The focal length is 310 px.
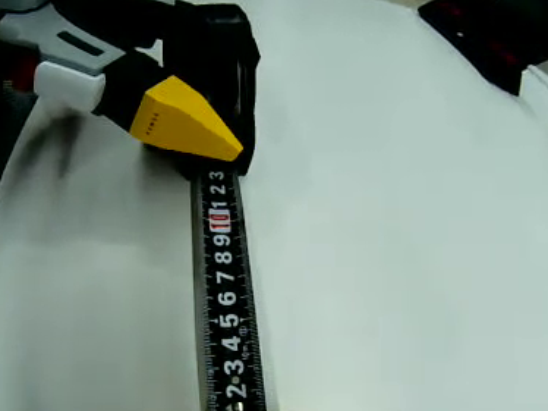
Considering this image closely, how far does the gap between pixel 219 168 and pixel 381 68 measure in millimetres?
204

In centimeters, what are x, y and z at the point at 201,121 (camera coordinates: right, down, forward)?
(-3.0, -3.7, 12.9)

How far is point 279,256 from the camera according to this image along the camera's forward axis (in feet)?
0.514

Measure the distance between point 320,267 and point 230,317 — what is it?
0.059 metres

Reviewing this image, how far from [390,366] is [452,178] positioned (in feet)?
0.472

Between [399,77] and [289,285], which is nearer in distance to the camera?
[289,285]

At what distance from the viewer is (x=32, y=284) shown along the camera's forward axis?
0.132 m

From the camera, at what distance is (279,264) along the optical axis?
0.505 feet

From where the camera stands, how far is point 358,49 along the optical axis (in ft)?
0.934

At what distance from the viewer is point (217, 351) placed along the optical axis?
105mm

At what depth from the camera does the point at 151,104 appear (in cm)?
12.1

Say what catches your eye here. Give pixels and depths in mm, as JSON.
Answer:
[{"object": "blade", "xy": [226, 317], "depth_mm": 114}]

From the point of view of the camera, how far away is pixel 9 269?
13.4 centimetres

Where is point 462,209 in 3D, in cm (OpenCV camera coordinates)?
(13.2, -0.3, 19.0)

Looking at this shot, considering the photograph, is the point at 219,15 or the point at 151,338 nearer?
the point at 151,338

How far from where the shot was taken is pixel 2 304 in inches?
4.78

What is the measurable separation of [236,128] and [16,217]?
0.155 metres

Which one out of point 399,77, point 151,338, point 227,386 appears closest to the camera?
point 227,386
